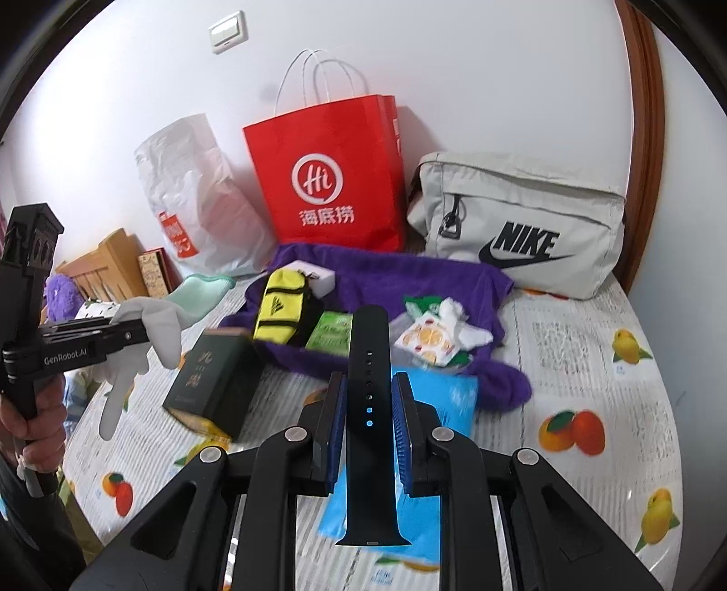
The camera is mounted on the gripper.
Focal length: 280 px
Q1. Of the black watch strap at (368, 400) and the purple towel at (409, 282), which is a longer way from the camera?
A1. the purple towel

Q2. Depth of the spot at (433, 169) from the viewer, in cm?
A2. 36.3 centimeters

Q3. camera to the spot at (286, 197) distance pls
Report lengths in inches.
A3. 17.0 inches

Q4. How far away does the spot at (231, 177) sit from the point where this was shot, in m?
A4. 0.478 meters

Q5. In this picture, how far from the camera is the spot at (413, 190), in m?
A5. 0.453 meters

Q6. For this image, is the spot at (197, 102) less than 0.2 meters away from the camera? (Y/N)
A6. N

